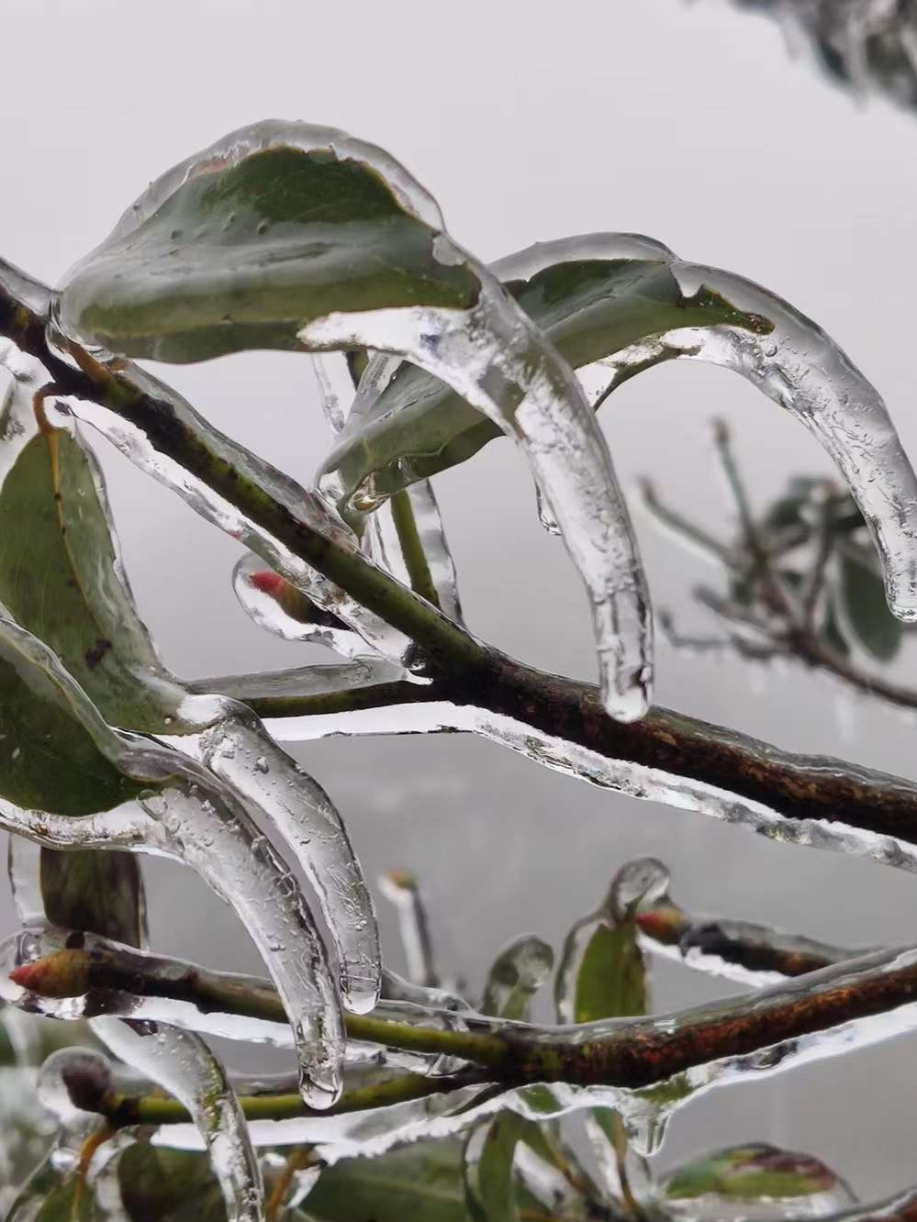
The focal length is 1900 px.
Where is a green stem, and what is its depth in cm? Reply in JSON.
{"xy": [285, 1104], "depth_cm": 27.0}
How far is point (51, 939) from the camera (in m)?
0.243
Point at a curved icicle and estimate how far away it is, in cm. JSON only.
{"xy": [551, 452], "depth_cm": 18.2}
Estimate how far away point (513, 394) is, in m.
0.181
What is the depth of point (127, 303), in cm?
19.1
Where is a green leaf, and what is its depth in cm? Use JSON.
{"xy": [566, 319], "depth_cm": 22.3}
